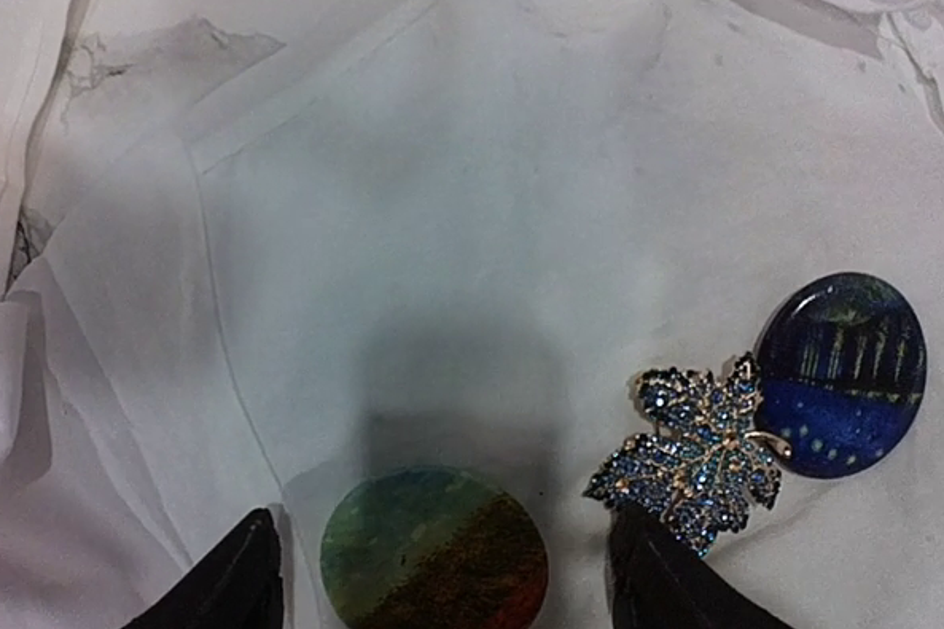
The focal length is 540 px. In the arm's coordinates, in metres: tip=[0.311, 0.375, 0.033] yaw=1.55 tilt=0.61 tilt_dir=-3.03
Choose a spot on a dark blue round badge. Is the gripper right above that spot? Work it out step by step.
Dark blue round badge: at (841, 351)
Going straight down, the gripper lands at: (445, 537)
Gap right in the picture ~ 0.082 m
Gap up in the picture ~ 0.031 m
Picture right, in the arm's axes = (cos(yaw), sin(yaw)) = (cos(1.55), sin(1.55)) = (0.021, 1.000)
Picture up, in the arm's axes = (-sin(yaw), cos(yaw)) = (-1.000, 0.021)
Move = gap right * picture right + gap up * picture up = 0.082 * (0.021, 1.000) + 0.031 * (-1.000, 0.021) = (-0.029, 0.083) m
Target = tip + move = (0.311, 0.375) + (-0.029, 0.083) = (0.282, 0.458) m
Distance to move = sqrt((-0.029)**2 + 0.083**2) = 0.088 m
Lined up (within 0.02 m)? 0.088 >= 0.02, so no
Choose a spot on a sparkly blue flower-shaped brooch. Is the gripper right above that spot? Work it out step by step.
Sparkly blue flower-shaped brooch: at (696, 470)
Going straight down, the gripper lands at: (445, 537)
Gap right in the picture ~ 0.049 m
Gap up in the picture ~ 0.010 m
Picture right, in the arm's axes = (cos(yaw), sin(yaw)) = (cos(1.55), sin(1.55)) = (0.021, 1.000)
Picture up, in the arm's axes = (-sin(yaw), cos(yaw)) = (-1.000, 0.021)
Move = gap right * picture right + gap up * picture up = 0.049 * (0.021, 1.000) + 0.010 * (-1.000, 0.021) = (-0.009, 0.049) m
Target = tip + move = (0.311, 0.375) + (-0.009, 0.049) = (0.302, 0.424) m
Distance to move = sqrt((-0.009)**2 + 0.049**2) = 0.050 m
Lined up (within 0.02 m)? 0.050 >= 0.02, so no
